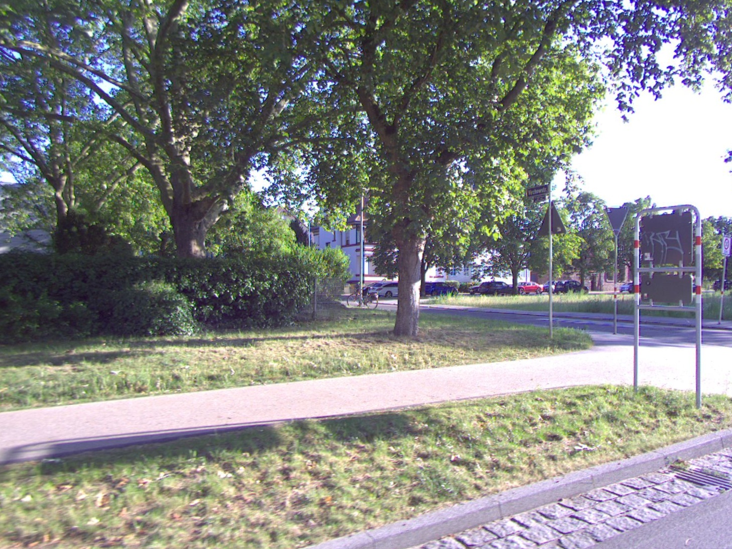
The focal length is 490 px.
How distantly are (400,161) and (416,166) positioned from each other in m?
0.35

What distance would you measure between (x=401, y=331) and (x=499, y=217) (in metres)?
2.85

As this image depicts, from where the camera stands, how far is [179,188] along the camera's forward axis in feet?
55.6

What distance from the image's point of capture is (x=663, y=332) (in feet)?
47.0

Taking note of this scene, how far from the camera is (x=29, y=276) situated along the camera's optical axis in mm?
8853

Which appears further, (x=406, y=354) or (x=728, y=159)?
(x=728, y=159)

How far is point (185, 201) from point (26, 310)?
31.8 ft

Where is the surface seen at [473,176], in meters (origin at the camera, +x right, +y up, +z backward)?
(1.93, 1.69, -8.87)

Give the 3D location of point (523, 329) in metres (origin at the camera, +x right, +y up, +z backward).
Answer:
(3.56, -1.20, -11.26)

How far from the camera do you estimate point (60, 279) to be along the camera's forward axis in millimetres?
9151

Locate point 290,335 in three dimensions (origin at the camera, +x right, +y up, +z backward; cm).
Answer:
(-140, -108, -911)

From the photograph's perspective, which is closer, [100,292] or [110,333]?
[110,333]

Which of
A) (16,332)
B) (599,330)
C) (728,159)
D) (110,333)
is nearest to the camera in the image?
(16,332)

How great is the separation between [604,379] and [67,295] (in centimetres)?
929

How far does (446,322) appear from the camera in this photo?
1246 cm

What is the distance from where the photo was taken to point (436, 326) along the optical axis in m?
11.1

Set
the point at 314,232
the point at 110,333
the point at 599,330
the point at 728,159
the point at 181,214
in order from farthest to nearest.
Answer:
the point at 314,232
the point at 728,159
the point at 181,214
the point at 599,330
the point at 110,333

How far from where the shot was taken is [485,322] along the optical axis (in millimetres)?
12475

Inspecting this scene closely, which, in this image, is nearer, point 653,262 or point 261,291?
point 653,262

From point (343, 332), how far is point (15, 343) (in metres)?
5.39

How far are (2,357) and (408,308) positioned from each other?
6.67 metres

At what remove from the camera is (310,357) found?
749 centimetres

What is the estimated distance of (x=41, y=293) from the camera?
28.5ft
